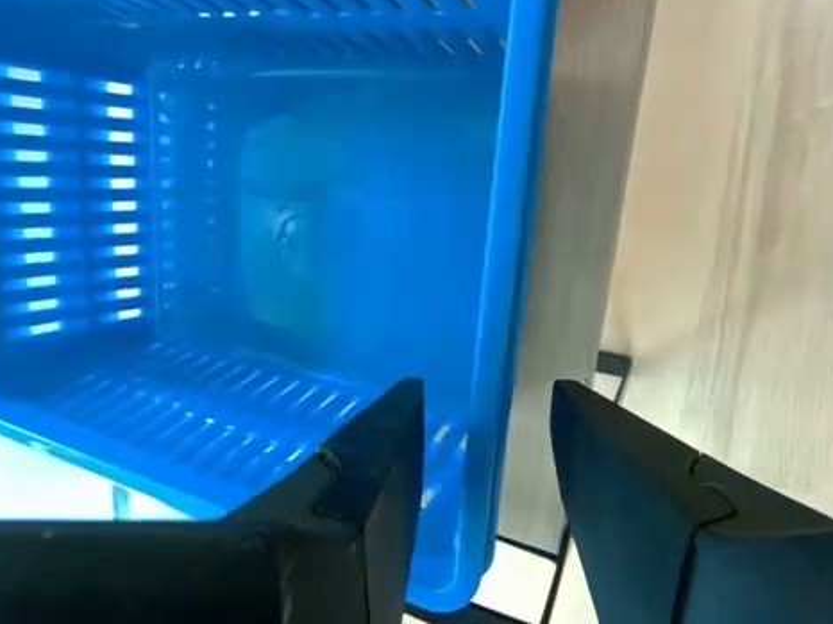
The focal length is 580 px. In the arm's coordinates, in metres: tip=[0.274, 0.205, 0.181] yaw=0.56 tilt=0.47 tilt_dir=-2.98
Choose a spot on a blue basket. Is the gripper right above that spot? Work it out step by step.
Blue basket: at (229, 151)
Spot straight below the gripper: (563, 351)
Offset right in the image ≈ -0.124 m
Offset up in the image ≈ 0.058 m
Image right, in the arm's axes = (cos(yaw), sin(yaw)) = (cos(0.56), sin(0.56)) = (0.847, 0.531)
Image up, in the arm's axes = (-sin(yaw), cos(yaw)) = (-0.531, 0.847)
Move = offset right × image right + offset up × image up = -0.124 × (0.847, 0.531) + 0.058 × (-0.531, 0.847) = (-0.136, -0.017) m
Target = tip + move = (0.274, 0.205) + (-0.136, -0.017) = (0.138, 0.188) m
Distance to move = √((-0.136)² + (-0.017)²) = 0.137 m
Lined up (within 0.02 m)? 0.137 ≥ 0.02, so no
